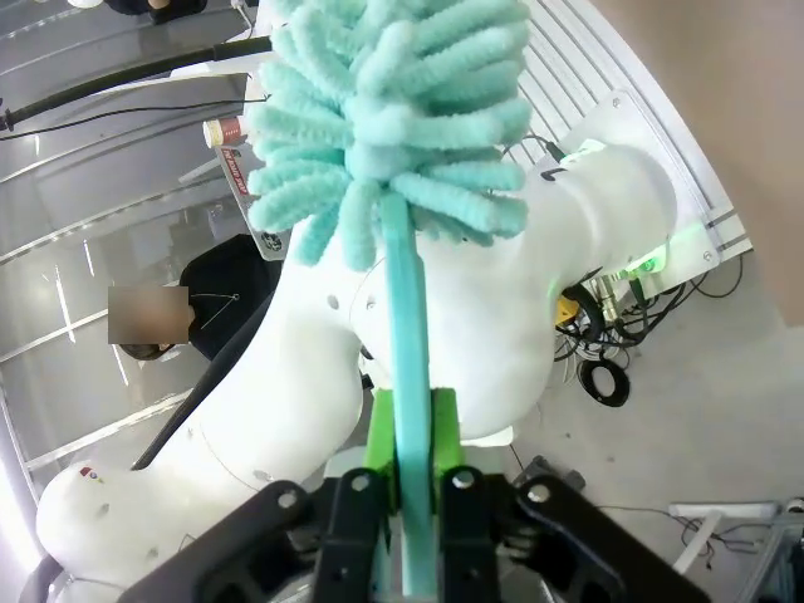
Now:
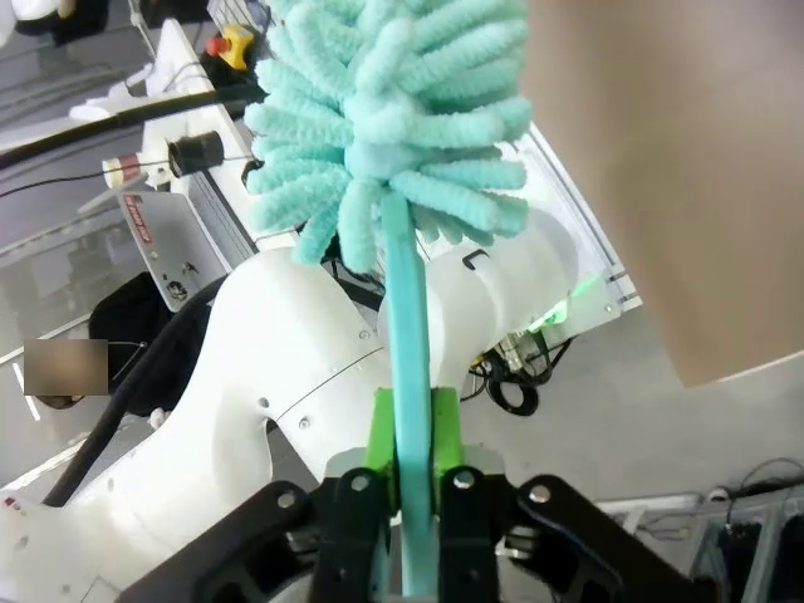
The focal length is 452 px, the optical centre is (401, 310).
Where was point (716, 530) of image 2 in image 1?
[790, 544]
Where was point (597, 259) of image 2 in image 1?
[695, 202]
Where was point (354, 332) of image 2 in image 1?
hidden
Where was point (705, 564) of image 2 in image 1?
[773, 580]
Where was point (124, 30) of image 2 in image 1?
[224, 12]
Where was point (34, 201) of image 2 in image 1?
[134, 170]
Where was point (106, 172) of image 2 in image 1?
[206, 132]
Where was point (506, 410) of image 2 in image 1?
[594, 398]
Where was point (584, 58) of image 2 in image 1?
out of view
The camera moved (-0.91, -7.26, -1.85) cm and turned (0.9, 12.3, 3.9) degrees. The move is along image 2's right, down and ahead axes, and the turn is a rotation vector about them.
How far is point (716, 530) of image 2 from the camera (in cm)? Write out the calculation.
Match in image 1: (790, 544)
Lens distortion: too large to triangulate
Depth: about 111.0 cm
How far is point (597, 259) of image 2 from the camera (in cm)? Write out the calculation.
Match in image 1: (695, 202)
Lens distortion: too large to triangulate
Depth: about 51.0 cm
